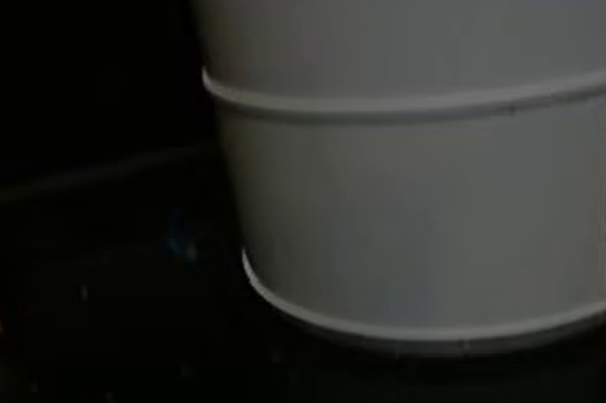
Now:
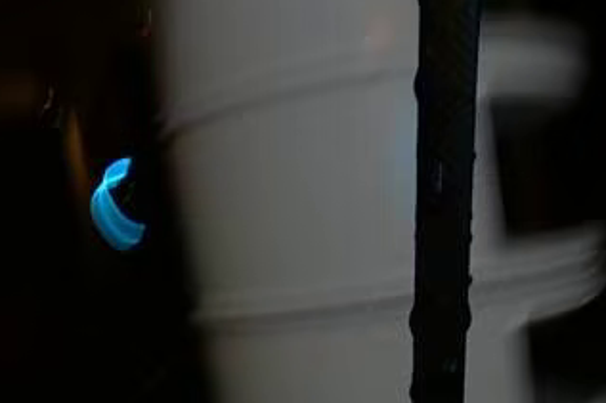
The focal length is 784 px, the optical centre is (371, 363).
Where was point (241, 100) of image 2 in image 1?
out of view
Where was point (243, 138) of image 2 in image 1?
out of view
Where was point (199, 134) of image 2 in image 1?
out of view
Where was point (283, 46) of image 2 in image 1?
out of view
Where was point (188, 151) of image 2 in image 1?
out of view
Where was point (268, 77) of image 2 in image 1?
out of view
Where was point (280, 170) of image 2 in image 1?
out of view
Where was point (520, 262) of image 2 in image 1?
out of view
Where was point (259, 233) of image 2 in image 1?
out of view
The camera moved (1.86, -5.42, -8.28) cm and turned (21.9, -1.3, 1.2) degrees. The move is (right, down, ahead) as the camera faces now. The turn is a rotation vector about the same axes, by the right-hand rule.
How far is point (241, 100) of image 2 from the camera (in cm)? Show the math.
Same point in image 1: out of view, so can't triangulate
Depth by eye ≈ 36.2 cm
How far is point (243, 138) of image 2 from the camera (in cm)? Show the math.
Same point in image 1: out of view, so can't triangulate
Depth by eye ≈ 36.7 cm
